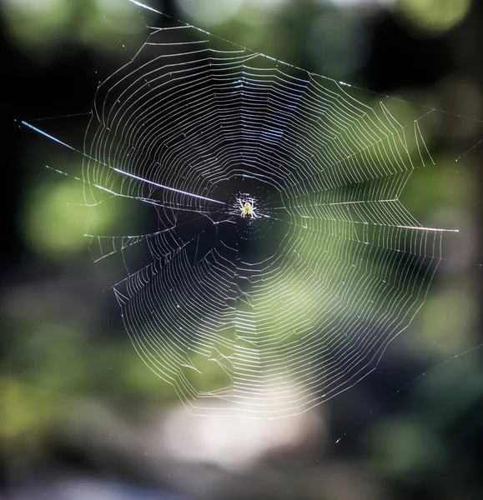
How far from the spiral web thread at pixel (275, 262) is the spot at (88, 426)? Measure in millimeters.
152

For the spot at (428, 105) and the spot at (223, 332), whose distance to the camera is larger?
spot at (223, 332)

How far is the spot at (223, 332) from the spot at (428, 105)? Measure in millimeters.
165

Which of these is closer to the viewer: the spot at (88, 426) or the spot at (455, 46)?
spot at (455, 46)

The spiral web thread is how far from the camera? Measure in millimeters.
316

